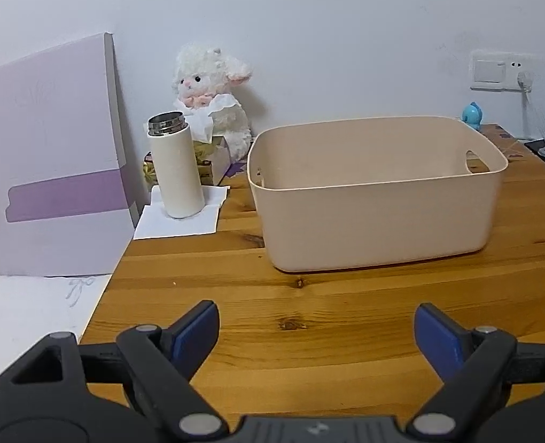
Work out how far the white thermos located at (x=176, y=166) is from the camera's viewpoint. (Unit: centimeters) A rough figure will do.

56 cm.

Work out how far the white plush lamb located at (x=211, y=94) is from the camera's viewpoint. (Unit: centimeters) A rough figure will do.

72 cm.

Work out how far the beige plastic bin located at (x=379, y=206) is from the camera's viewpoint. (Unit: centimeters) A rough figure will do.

39 cm.

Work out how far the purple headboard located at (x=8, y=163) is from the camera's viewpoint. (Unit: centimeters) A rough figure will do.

82 cm.

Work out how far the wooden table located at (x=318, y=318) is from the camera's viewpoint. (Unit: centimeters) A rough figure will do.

40 cm.

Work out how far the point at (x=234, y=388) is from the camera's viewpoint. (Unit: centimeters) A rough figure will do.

34 cm.

